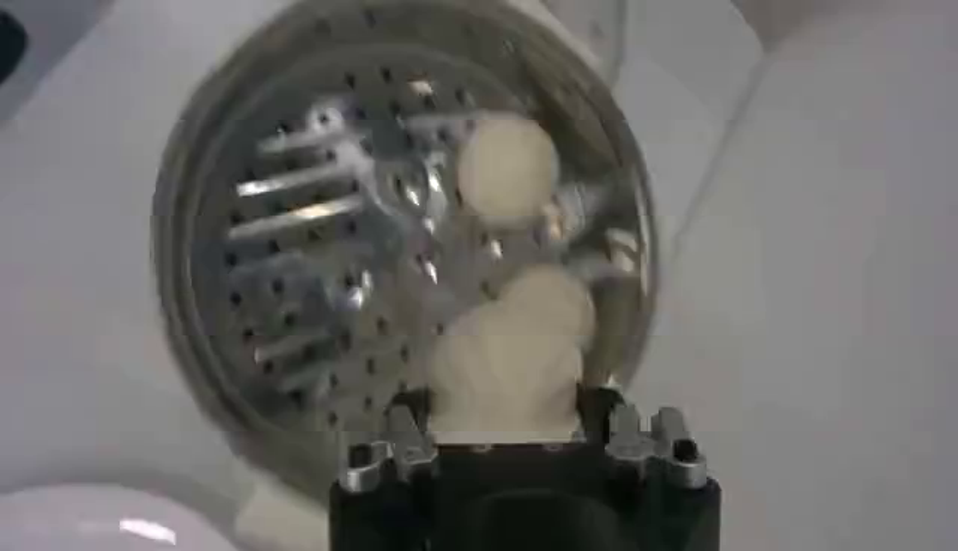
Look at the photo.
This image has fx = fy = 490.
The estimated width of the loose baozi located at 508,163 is 6.9 cm.
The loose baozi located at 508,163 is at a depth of 31.5 cm.
